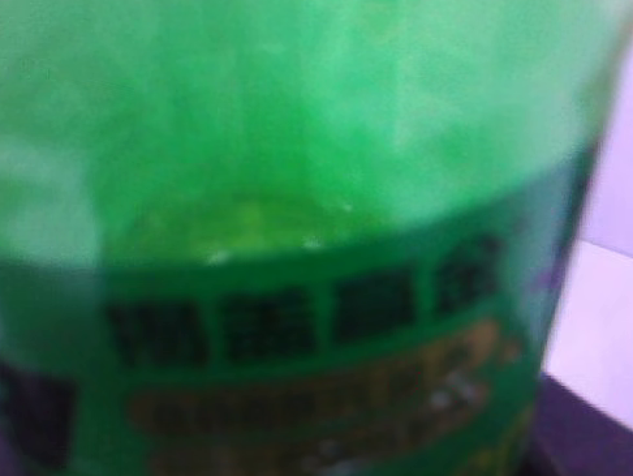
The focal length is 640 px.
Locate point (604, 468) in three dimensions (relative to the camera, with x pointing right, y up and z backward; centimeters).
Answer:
(2.9, -2.3, -6.7)

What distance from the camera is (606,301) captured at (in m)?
0.27

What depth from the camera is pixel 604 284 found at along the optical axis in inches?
10.90

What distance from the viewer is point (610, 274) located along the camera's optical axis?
11.14 inches

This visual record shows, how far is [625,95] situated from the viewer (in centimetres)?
26.4

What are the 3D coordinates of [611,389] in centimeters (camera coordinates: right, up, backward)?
(10.3, -5.2, -23.1)

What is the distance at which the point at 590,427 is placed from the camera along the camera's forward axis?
0.08 meters

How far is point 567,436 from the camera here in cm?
7.4

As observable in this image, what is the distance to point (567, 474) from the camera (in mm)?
66

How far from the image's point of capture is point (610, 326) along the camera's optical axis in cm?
25.6

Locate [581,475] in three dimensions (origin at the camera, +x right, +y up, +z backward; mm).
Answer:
(26, -23, -66)

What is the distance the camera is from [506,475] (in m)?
0.07
